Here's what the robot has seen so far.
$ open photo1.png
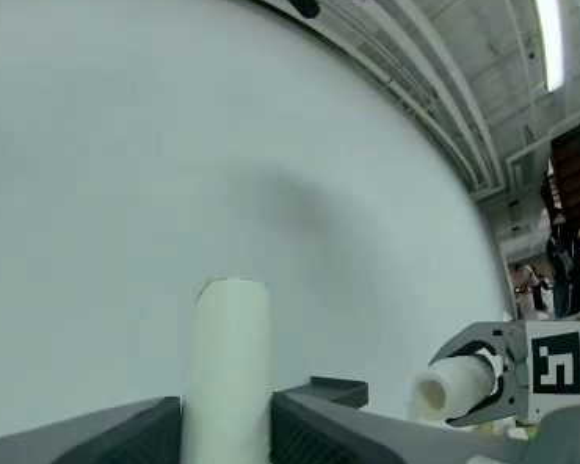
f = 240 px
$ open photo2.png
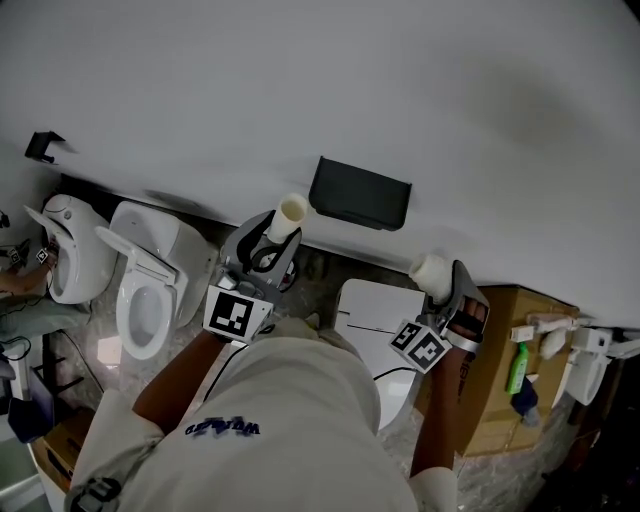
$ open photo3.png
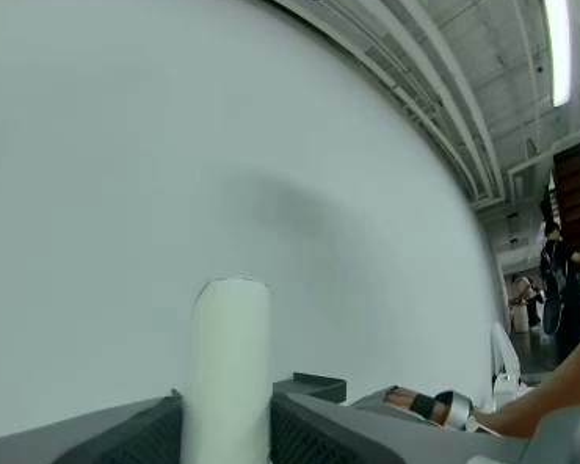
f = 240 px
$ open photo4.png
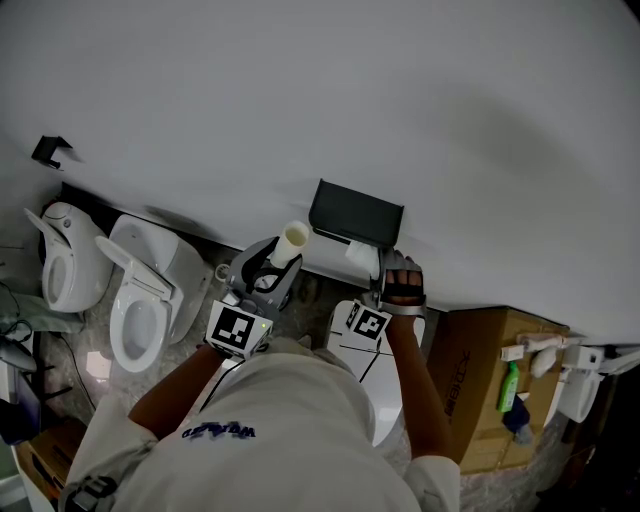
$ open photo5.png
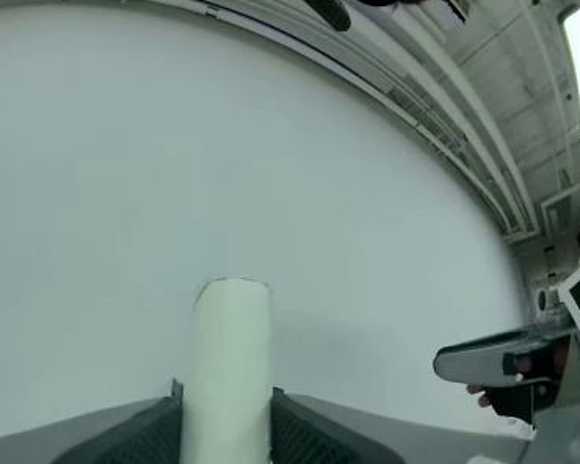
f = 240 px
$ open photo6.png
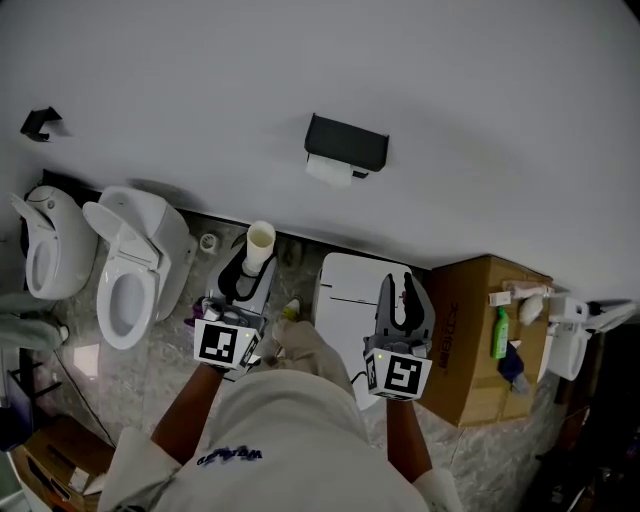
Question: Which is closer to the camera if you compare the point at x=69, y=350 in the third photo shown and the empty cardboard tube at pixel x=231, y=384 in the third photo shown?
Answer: The empty cardboard tube at pixel x=231, y=384 in the third photo shown

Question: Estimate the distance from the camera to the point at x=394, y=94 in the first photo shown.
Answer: 163.2 cm

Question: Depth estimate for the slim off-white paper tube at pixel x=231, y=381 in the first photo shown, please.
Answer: 8.7 cm

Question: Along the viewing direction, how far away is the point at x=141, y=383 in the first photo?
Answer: 15.4 cm

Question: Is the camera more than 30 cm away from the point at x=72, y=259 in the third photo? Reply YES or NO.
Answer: NO

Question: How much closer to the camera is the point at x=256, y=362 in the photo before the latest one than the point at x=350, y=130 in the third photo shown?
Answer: 64.8 cm

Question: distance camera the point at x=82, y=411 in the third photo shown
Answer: 11.9 cm

